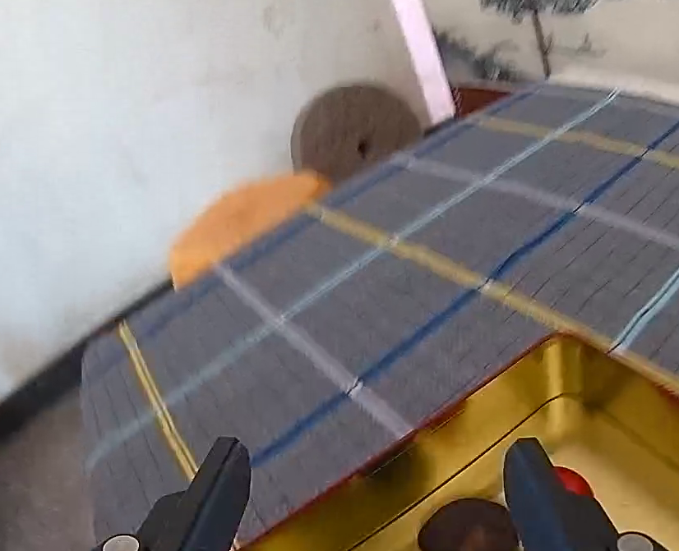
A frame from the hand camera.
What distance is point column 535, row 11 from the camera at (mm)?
1161 millimeters
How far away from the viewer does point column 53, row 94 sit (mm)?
1292 millimeters
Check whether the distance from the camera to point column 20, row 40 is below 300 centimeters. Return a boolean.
true
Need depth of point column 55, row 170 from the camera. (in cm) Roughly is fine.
138 centimeters
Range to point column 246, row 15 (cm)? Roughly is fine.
143 centimeters
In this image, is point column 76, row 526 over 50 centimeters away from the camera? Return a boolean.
true
